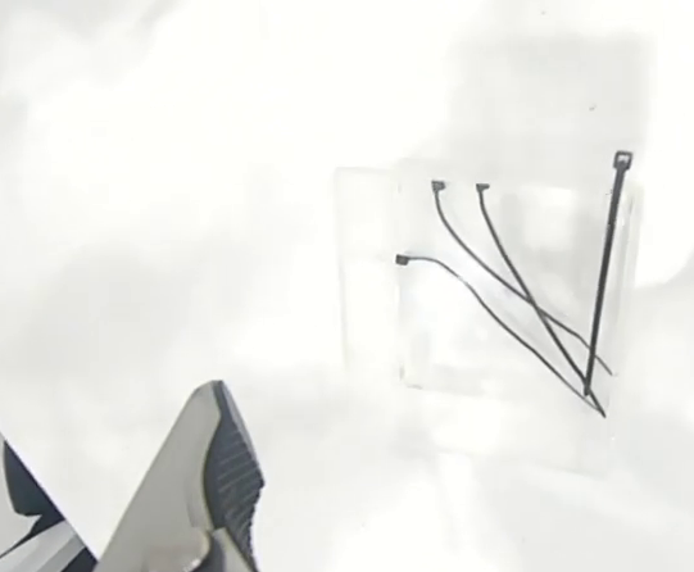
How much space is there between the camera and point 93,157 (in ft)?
0.906

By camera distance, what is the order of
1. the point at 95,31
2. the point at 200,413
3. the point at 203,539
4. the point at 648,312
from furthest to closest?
the point at 95,31
the point at 648,312
the point at 200,413
the point at 203,539

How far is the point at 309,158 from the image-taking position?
0.234 metres

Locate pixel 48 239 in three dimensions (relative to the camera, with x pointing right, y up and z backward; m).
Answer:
(-0.121, 0.017, -0.297)

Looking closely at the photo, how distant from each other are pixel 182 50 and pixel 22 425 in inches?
8.03

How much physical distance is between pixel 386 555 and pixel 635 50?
23.3 cm

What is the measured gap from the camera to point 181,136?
25.6 centimetres

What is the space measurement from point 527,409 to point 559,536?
2.37 inches

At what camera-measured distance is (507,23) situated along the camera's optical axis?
19.0cm

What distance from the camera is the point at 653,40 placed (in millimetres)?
170

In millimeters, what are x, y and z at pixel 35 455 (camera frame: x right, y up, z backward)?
(-148, -89, -336)

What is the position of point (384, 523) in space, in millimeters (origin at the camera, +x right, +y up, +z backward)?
(18, -110, -257)

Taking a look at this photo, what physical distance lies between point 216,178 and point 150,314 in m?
0.072

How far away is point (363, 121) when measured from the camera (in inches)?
8.69

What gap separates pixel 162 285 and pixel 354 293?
0.293 feet

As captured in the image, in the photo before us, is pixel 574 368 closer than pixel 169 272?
Yes

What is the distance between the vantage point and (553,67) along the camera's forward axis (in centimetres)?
18.6

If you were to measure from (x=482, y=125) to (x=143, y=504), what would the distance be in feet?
0.517

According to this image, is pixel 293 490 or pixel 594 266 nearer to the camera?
pixel 594 266

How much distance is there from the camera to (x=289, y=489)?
10.85 inches

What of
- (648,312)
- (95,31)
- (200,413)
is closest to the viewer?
(200,413)

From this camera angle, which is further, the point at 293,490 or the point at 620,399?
the point at 293,490

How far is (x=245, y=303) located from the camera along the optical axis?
0.858ft
